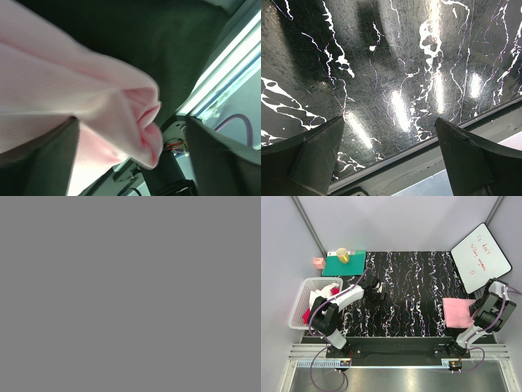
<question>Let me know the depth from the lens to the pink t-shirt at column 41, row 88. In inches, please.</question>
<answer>Roughly 4.5 in</answer>
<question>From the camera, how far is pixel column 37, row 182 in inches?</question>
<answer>Roughly 3.5 in</answer>
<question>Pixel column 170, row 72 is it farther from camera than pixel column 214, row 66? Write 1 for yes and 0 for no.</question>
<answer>0</answer>
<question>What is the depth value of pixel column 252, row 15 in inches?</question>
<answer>Roughly 7.9 in</answer>
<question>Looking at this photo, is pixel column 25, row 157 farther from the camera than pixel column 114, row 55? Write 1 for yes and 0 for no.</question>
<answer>0</answer>
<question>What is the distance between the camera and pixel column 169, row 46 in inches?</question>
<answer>Roughly 6.3 in</answer>
